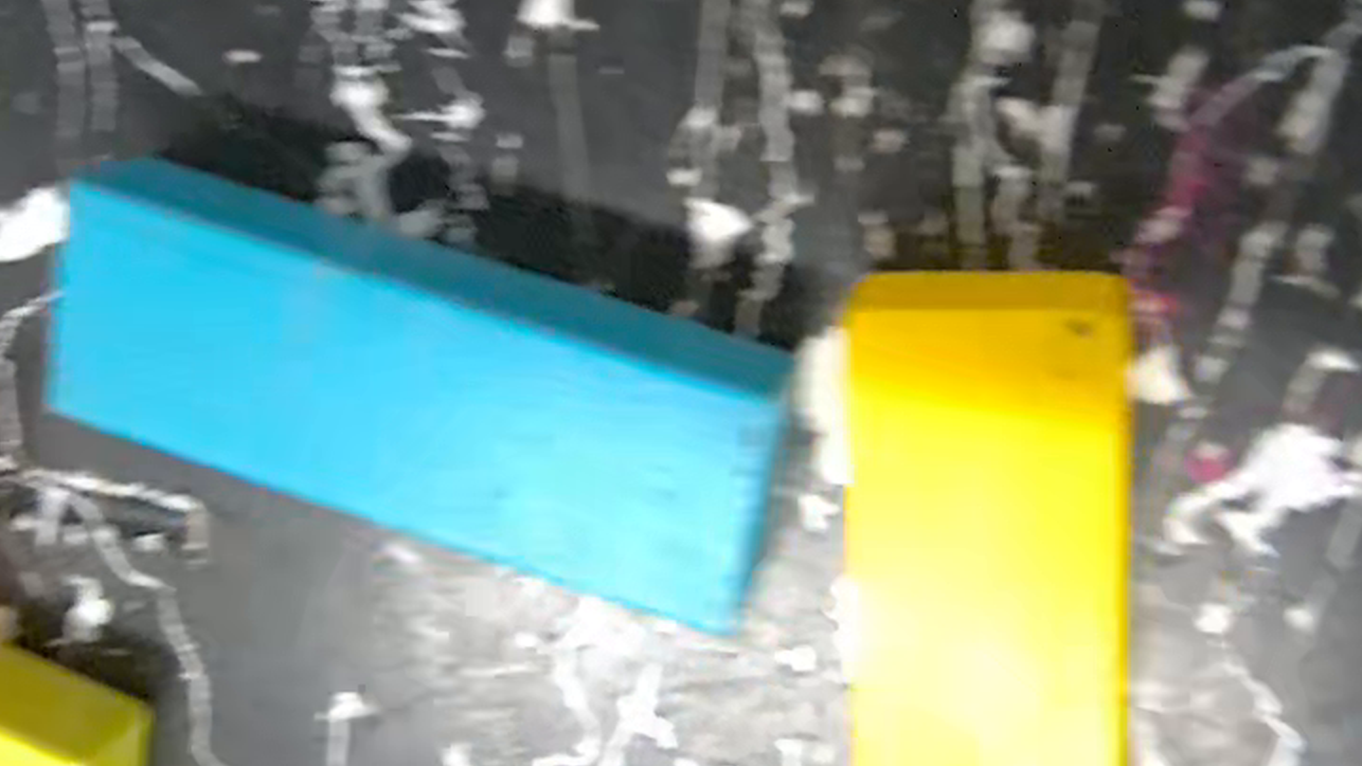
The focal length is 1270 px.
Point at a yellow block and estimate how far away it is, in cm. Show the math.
Position in the image: (987, 510)
Opposite edges: (851, 691), (1124, 691)
Span in the image = 1124 - 851 = 273 px
Physical span ≈ 3.0 cm
Distance = focal length * physical span / span in the image = 1270 * 3.0 / 273 = 14.0 cm
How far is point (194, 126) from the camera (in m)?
0.162
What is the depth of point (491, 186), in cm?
15.6
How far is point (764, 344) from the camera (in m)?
0.149
